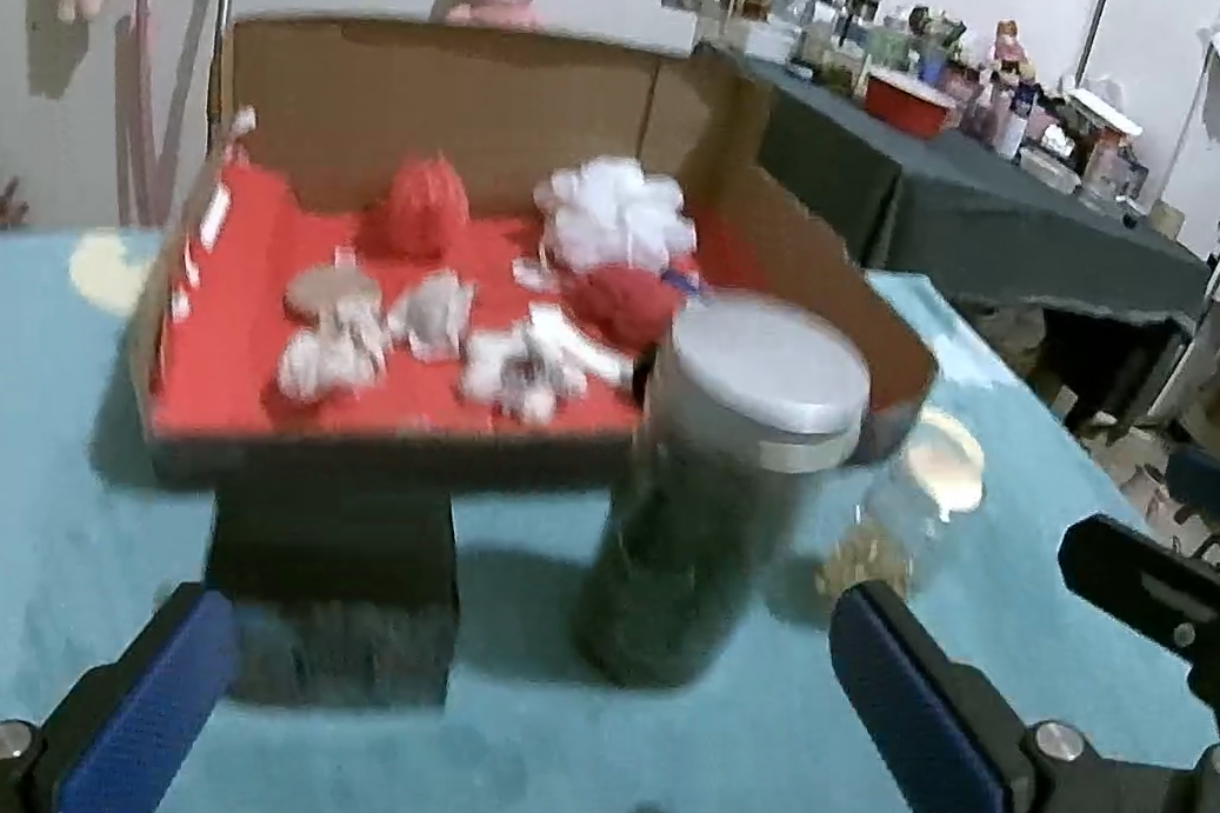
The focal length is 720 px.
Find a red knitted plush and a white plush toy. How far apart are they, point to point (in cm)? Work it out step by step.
Red knitted plush: at (427, 210), depth: about 39.2 cm
White plush toy: at (611, 214), depth: about 41.8 cm
Difference across the image: about 10.5 cm
Depth difference = 41.8 - 39.2 = 2.6 cm
Straight-line distance = sqrt(difference across the image^2 + depth difference^2) = sqrt(10.5^2 + 2.6^2) = 10.8 cm
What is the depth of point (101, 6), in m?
0.936
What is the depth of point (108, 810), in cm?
6.2
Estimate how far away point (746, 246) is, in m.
0.467
